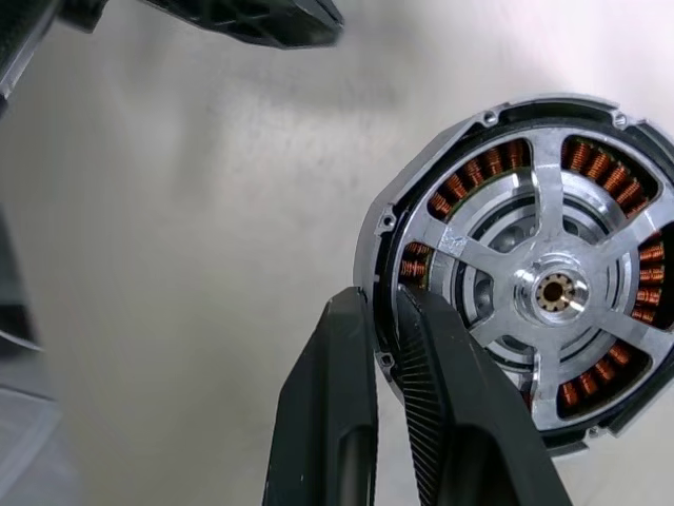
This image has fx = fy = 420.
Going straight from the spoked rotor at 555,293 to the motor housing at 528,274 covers 8 mm.
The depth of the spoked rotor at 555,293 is 92 mm.
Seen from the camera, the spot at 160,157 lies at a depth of 160 mm.
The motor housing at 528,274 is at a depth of 91 mm.
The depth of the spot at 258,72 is 171 mm.
